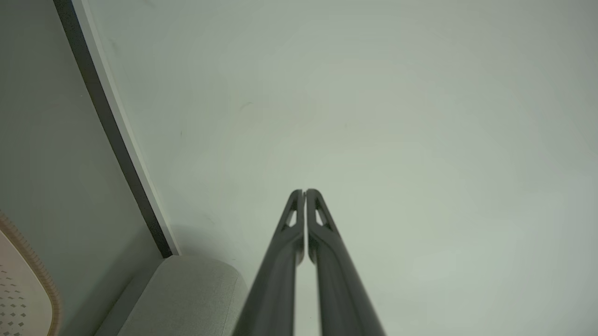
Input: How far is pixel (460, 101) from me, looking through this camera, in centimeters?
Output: 53
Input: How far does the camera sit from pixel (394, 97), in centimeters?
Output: 53
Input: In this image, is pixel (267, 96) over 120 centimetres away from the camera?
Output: No
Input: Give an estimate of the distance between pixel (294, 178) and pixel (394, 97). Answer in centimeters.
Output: 32
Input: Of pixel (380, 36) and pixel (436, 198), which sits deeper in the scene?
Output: pixel (436, 198)
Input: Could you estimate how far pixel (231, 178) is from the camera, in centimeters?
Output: 65
